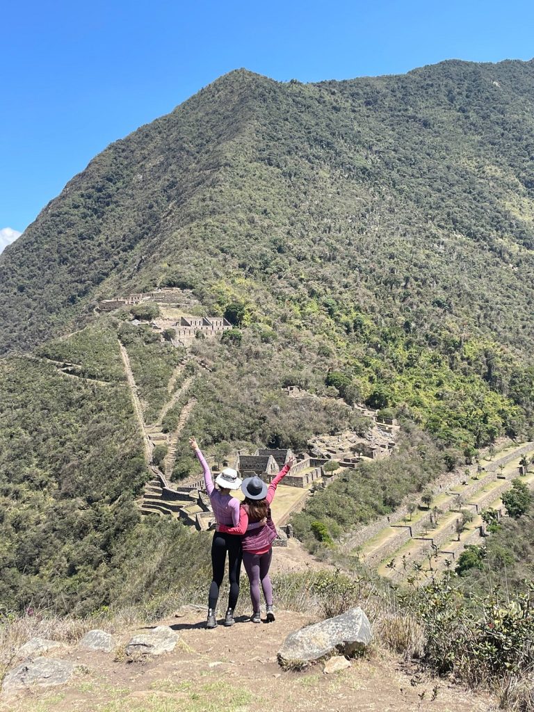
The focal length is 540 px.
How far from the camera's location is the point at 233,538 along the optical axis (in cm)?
673

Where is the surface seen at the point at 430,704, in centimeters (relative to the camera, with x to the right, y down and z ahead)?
(148, 315, 492)

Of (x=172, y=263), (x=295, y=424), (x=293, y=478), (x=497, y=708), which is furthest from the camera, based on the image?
(x=172, y=263)

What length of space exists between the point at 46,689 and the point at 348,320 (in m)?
53.2

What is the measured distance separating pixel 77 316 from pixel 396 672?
261 feet

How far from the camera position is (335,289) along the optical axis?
62.2 m

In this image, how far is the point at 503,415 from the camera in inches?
1928

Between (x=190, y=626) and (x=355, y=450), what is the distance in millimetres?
28447

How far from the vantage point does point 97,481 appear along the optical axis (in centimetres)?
2762

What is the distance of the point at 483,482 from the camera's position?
3653 centimetres

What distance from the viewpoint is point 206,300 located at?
172 ft

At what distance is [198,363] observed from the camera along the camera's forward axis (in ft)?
134

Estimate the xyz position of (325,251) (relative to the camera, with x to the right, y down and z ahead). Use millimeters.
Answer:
(7652, -13628, 70750)

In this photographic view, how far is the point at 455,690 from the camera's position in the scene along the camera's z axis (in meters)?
5.21

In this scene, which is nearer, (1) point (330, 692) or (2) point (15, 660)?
(1) point (330, 692)

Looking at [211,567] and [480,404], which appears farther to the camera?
[480,404]

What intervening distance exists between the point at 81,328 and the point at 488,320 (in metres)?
46.3

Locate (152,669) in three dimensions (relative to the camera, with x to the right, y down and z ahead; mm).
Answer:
(-1249, 3429, 5934)

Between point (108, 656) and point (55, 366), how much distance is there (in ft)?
118

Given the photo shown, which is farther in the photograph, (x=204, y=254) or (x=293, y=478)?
(x=204, y=254)

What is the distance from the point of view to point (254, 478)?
6.85 metres

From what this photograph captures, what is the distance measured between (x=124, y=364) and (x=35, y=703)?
113 ft

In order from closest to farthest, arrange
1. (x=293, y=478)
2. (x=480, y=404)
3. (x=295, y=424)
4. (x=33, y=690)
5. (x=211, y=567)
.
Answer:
(x=33, y=690) < (x=211, y=567) < (x=293, y=478) < (x=295, y=424) < (x=480, y=404)
